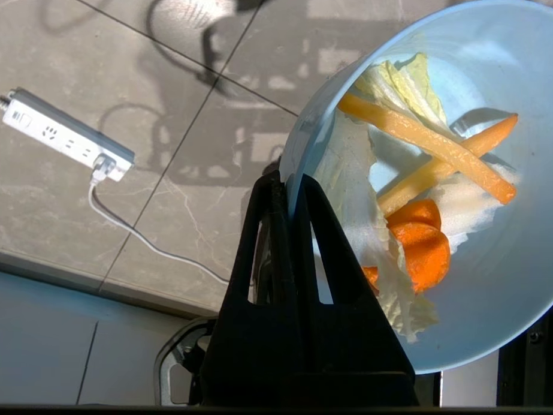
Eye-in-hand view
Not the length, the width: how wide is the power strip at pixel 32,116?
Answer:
Roughly 6.2 centimetres.
